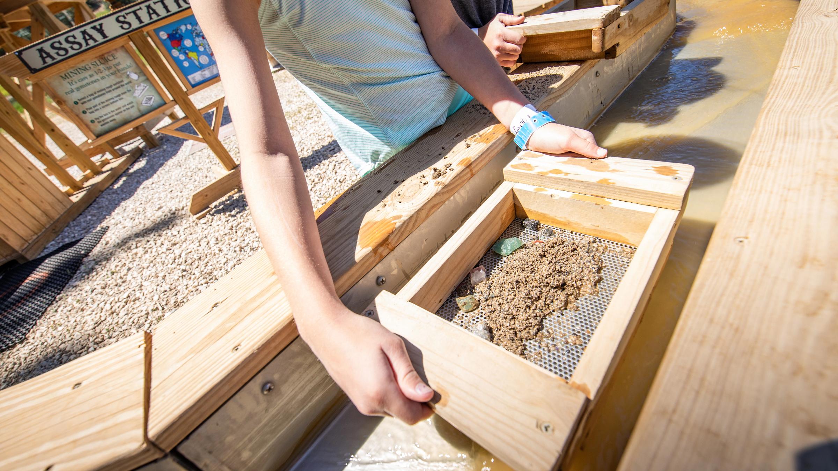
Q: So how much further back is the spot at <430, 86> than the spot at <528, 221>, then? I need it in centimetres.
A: 10.2 cm
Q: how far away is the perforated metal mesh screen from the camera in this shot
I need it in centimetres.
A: 54.0 cm
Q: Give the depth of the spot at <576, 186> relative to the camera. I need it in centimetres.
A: 60.5 cm
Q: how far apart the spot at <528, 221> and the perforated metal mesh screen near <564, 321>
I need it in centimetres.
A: 18.3 cm
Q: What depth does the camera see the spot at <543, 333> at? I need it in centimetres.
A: 53.2 cm
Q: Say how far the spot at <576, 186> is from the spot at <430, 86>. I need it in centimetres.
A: 32.8 cm
